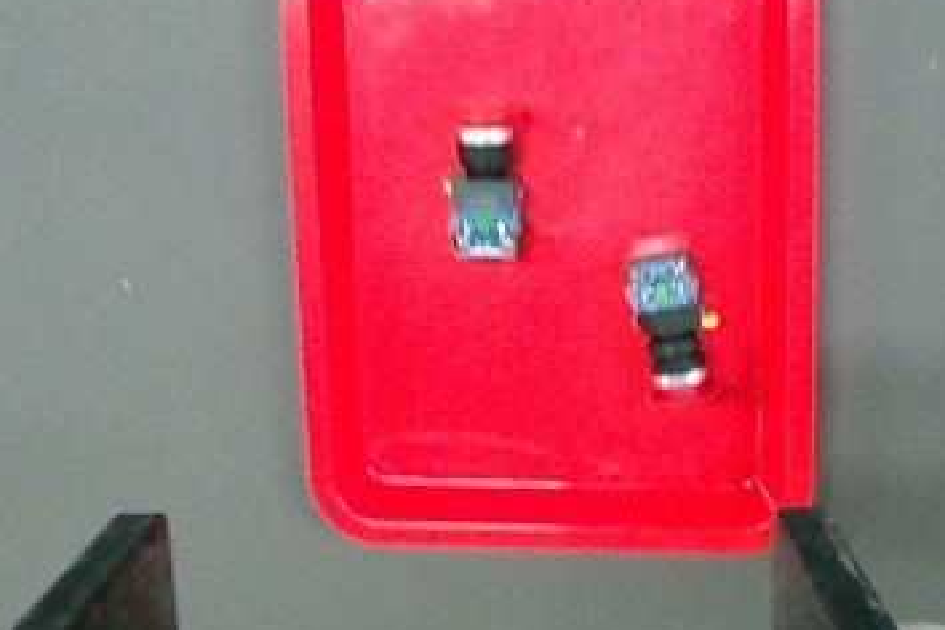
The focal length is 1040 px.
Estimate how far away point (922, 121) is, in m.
0.517
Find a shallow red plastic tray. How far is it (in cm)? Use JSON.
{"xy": [636, 30], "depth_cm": 52.5}
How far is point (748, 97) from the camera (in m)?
0.524
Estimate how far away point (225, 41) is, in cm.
54.9
